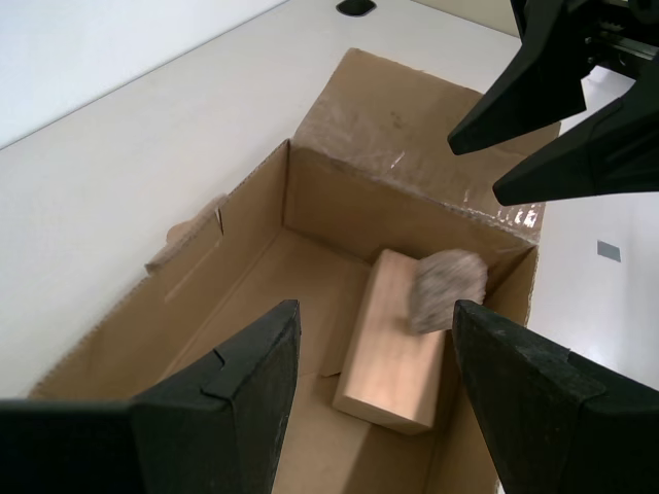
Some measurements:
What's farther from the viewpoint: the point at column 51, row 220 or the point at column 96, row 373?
The point at column 51, row 220.
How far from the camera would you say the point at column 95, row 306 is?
~321 millimetres.
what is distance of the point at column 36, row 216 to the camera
~369 millimetres.
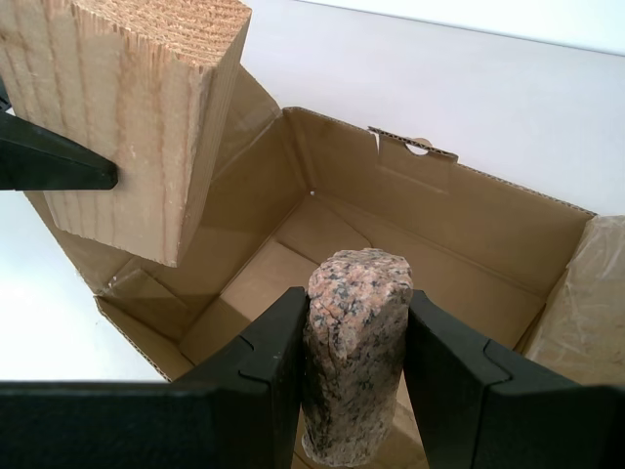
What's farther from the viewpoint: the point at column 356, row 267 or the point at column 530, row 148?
The point at column 530, row 148.
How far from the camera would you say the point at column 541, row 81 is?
~407 millimetres.
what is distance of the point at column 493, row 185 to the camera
~229 millimetres.
